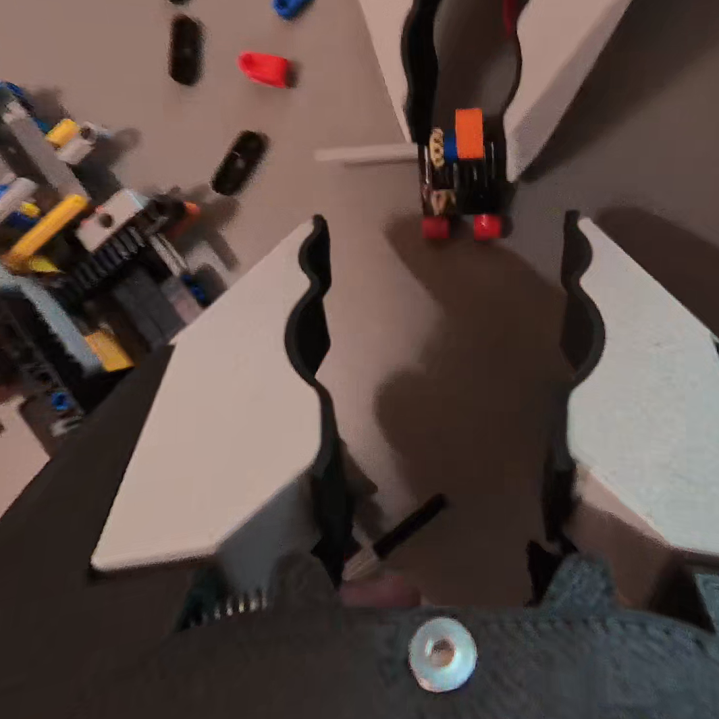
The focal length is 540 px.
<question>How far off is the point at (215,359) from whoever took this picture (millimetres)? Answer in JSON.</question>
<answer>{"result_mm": 93}</answer>
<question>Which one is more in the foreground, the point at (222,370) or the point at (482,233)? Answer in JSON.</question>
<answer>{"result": "point at (222,370)"}</answer>
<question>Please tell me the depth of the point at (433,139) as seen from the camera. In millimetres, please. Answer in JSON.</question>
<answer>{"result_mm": 152}</answer>
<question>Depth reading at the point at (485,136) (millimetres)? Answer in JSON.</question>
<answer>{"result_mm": 157}</answer>
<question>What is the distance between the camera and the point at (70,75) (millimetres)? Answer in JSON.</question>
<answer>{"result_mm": 198}</answer>
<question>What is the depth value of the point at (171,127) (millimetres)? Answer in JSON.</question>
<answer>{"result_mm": 190}</answer>
